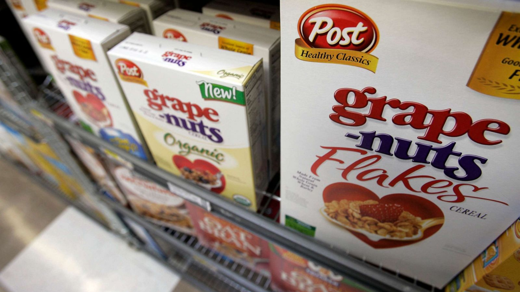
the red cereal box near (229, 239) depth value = 26 inches
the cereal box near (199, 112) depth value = 16 inches
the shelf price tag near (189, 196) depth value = 21 inches
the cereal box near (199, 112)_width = 6 inches
